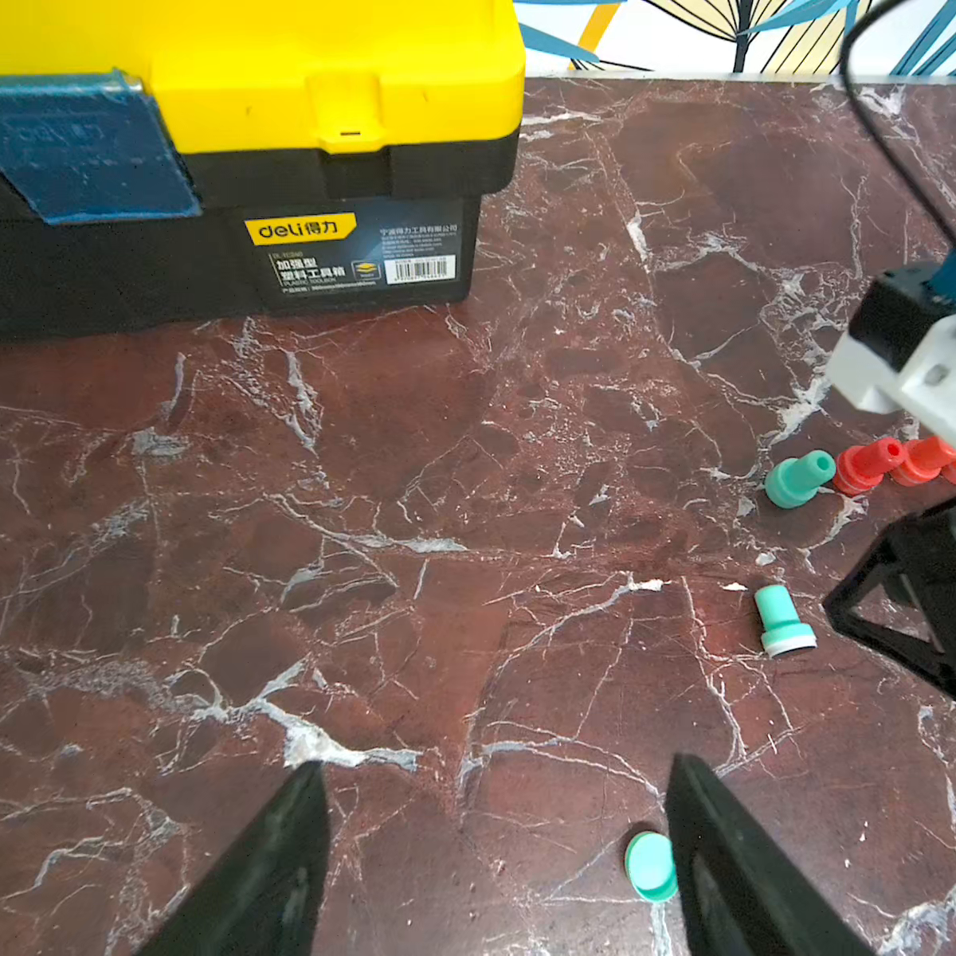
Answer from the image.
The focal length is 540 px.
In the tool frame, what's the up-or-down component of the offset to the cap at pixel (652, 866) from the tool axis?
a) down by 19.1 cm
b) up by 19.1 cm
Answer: a) down by 19.1 cm
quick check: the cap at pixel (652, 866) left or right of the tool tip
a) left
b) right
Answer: b) right
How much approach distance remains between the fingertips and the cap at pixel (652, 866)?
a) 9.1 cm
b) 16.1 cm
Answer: a) 9.1 cm
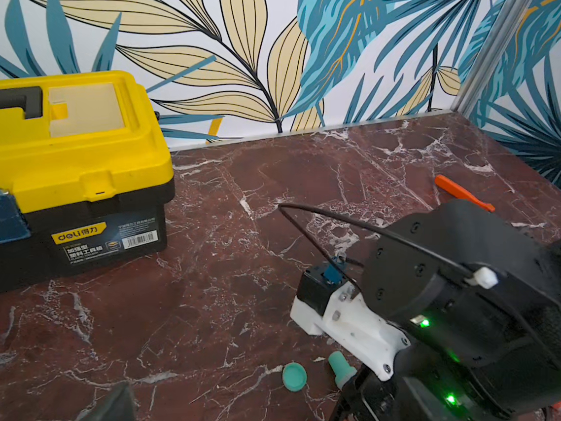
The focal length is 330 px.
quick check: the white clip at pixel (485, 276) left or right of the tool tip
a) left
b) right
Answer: b) right
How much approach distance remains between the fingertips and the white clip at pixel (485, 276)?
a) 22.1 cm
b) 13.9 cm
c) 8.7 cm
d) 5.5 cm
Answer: d) 5.5 cm
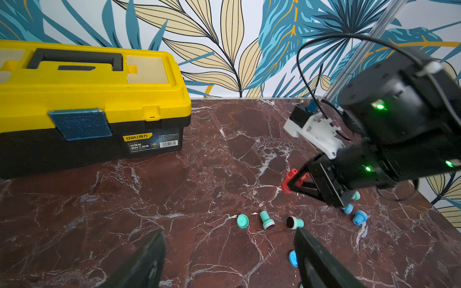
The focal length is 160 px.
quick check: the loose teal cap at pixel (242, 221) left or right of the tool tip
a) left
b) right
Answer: b) right
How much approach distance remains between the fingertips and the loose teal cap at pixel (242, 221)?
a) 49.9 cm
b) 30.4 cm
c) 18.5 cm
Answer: c) 18.5 cm
